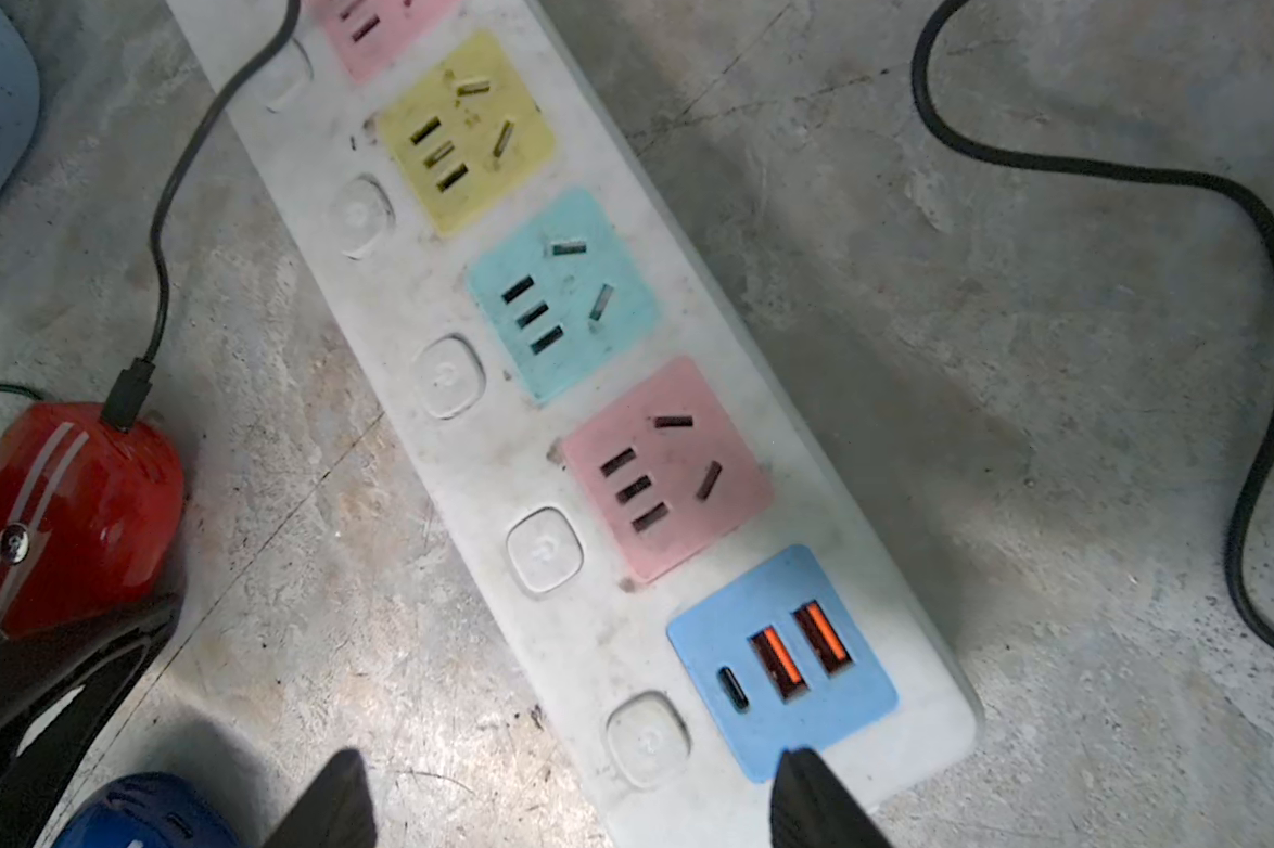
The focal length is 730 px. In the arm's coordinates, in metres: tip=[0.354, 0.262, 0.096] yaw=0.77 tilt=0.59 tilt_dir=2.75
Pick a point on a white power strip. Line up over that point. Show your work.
White power strip: at (536, 319)
Where the gripper would land: (635, 655)
Error right in the image: about -0.022 m
Error up in the image: about 0.068 m
Image right, in the arm's axes = (cos(yaw), sin(yaw)) = (cos(0.77), sin(0.77)) = (0.718, 0.696)
Image up, in the arm's axes = (-sin(yaw), cos(yaw)) = (-0.696, 0.718)
Move = error right * image right + error up * image up = -0.022 * (0.718, 0.696) + 0.068 * (-0.696, 0.718) = (-0.063, 0.034) m
New position = tip + move = (0.354, 0.262) + (-0.063, 0.034) = (0.291, 0.296) m
Distance to move = sqrt((-0.063)^2 + 0.034^2) = 0.072 m
Lined up before the move (within 0.02 m)? 0.072 >= 0.02, so no
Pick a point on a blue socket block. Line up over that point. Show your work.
Blue socket block: at (775, 653)
Where the gripper would land: (635, 655)
Error right in the image: about 0.028 m
Error up in the image: about 0.002 m
Image right, in the arm's axes = (cos(yaw), sin(yaw)) = (cos(0.77), sin(0.77)) = (0.718, 0.696)
Image up, in the arm's axes = (-sin(yaw), cos(yaw)) = (-0.696, 0.718)
Move = error right * image right + error up * image up = 0.028 * (0.718, 0.696) + 0.002 * (-0.696, 0.718) = (0.019, 0.021) m
New position = tip + move = (0.354, 0.262) + (0.019, 0.021) = (0.373, 0.283) m
Distance to move = sqrt(0.019^2 + 0.021^2) = 0.028 m
Lined up before the move (within 0.02 m)? 0.028 >= 0.02, so no
